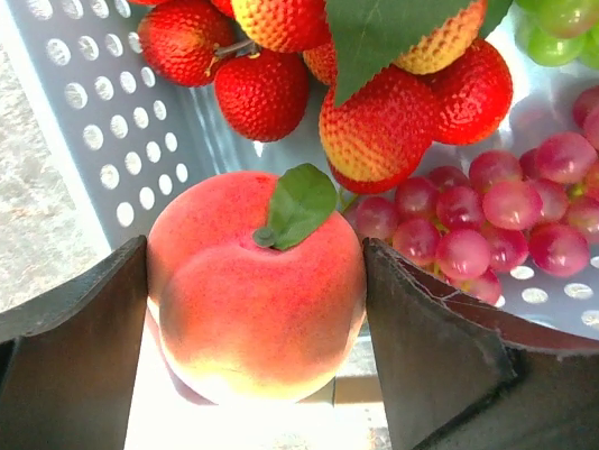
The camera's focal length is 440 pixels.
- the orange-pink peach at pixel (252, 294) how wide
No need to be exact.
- 65 mm
